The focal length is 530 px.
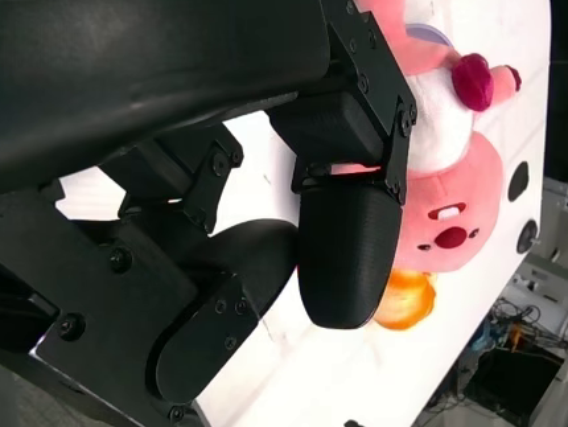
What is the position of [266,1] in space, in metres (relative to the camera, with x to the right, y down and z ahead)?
(-0.003, -0.034, 0.084)

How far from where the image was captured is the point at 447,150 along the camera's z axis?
319mm

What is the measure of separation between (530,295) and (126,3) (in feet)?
7.78

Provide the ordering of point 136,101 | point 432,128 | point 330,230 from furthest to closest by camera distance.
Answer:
point 432,128, point 330,230, point 136,101

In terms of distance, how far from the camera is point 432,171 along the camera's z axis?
0.33m

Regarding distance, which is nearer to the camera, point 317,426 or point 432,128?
point 432,128

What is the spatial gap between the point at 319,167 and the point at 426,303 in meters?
0.38

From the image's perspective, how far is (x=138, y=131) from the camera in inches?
2.69

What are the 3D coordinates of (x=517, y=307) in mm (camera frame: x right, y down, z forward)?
(1000, 404, 2153)

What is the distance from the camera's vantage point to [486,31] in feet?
1.57

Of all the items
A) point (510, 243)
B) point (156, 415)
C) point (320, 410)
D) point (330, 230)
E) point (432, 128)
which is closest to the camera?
point (156, 415)

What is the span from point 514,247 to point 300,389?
0.44 m

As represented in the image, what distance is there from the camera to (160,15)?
6.8 cm

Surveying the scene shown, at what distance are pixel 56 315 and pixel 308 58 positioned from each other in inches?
2.24

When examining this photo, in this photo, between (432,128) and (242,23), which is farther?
(432,128)

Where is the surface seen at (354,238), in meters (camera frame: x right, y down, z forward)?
(0.018, 0.006, 0.129)

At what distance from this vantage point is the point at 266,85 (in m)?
0.08

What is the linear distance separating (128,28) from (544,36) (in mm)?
632

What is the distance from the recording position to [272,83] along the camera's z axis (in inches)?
3.37

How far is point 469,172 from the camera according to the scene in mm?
341

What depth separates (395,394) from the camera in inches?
24.60

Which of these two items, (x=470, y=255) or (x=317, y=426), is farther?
(x=317, y=426)

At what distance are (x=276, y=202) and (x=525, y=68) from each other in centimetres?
38.1
